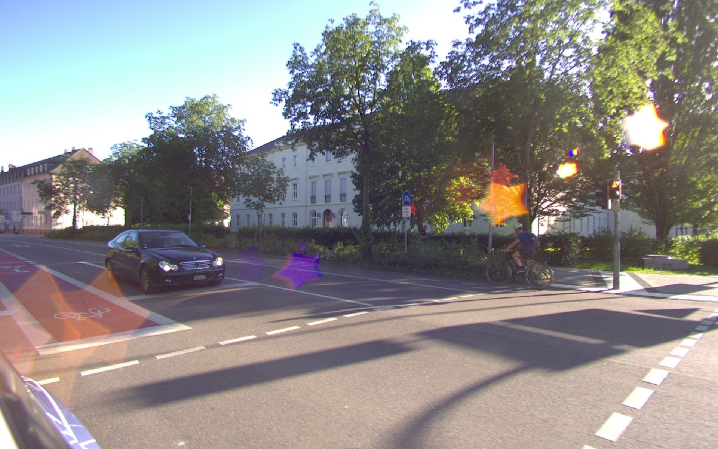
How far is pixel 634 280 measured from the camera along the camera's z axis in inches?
474

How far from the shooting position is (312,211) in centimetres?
5026

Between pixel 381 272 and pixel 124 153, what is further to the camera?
pixel 124 153

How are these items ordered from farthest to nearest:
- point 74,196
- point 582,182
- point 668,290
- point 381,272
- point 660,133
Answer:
1. point 74,196
2. point 660,133
3. point 582,182
4. point 381,272
5. point 668,290

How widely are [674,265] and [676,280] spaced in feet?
17.7

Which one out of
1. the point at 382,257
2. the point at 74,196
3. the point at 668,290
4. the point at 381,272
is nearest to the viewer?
the point at 668,290

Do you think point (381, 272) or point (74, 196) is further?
point (74, 196)

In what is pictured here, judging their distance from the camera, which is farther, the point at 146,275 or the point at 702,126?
the point at 702,126

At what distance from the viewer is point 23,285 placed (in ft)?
31.5

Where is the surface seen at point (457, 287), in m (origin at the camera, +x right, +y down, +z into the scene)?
(2.75, 1.64, 9.84)

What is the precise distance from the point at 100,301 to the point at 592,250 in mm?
22299

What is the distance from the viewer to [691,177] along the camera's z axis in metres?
20.6

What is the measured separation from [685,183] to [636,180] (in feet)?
8.48

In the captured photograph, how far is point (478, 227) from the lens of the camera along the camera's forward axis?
34.3 m

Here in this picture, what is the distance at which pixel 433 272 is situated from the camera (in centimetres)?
1357

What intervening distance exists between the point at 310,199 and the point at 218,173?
24016 mm

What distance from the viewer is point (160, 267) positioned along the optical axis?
7.98 m

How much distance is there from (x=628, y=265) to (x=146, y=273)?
709 inches

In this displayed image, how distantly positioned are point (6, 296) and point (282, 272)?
6866 millimetres

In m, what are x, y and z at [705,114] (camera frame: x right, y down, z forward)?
(18.03, -5.42, 19.10)

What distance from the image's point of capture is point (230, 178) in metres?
27.0

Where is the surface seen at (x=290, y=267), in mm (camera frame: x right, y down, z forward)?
(-2569, 1727, 15095)

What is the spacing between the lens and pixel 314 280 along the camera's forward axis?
35.6ft
